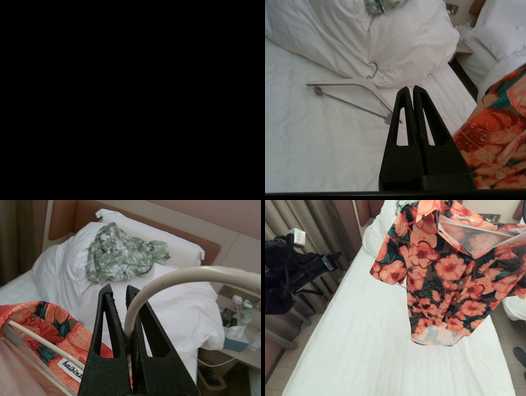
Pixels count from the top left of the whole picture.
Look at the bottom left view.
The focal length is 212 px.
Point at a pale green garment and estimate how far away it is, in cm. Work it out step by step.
Pixel: (121, 255)
Endpoints: (88, 246), (149, 270)
Apparent size = √((149 - 88)² + (270 - 246)²) = 66 px
True size ≈ 31.3 cm
Distance from the camera = focal length × true size / apparent size = 212 × 31.3 / 66 = 100.5 cm
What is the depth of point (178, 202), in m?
1.43
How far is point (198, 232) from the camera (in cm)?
145.1
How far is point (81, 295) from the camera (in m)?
1.01
